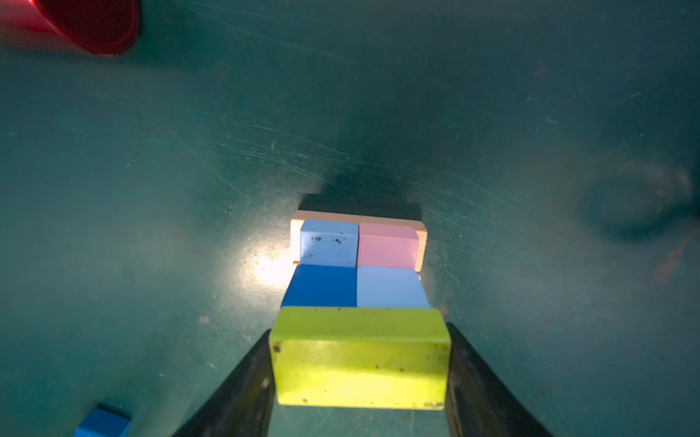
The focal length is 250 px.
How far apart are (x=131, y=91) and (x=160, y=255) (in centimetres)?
9.3

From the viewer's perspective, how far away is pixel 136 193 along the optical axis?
147 millimetres

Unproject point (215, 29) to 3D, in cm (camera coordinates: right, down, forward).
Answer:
(-6.8, -7.9, 12.1)

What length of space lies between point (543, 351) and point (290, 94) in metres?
0.228

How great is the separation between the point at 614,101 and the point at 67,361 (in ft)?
1.287

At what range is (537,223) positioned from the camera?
5.71 inches

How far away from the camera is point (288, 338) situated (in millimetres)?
80

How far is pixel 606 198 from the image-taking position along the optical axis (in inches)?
5.50

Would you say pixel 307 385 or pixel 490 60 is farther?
pixel 490 60

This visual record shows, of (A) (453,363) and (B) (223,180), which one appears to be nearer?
(A) (453,363)

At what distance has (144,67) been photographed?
127 mm

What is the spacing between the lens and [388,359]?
81mm

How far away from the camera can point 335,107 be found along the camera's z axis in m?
0.130

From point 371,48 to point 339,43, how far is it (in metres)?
0.016

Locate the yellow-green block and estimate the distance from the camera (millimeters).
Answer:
(360, 359), 81 millimeters

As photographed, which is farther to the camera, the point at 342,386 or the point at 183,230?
the point at 183,230

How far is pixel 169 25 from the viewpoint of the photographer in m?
0.121

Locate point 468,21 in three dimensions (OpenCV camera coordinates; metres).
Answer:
(0.056, -0.080, 0.117)
